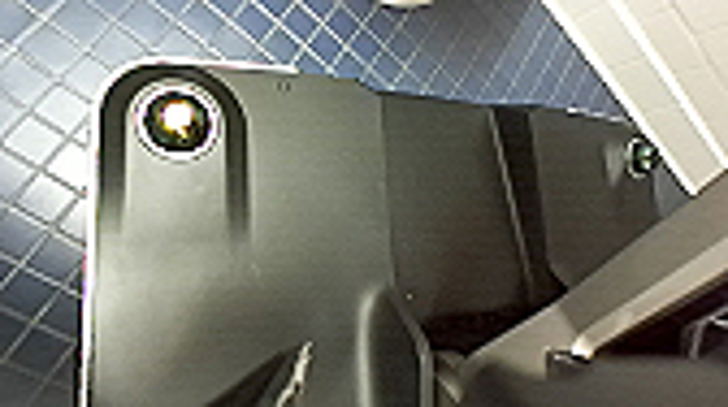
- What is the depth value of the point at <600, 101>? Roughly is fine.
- Roughly 91 cm
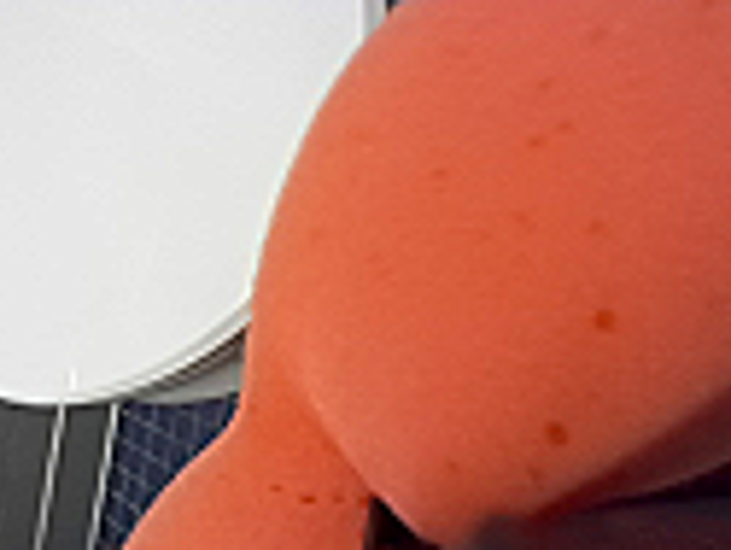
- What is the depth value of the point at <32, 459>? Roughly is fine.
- Roughly 85 cm
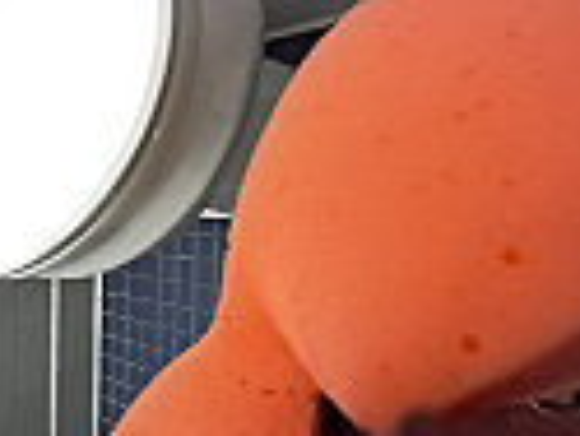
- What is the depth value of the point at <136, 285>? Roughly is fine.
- Roughly 93 cm
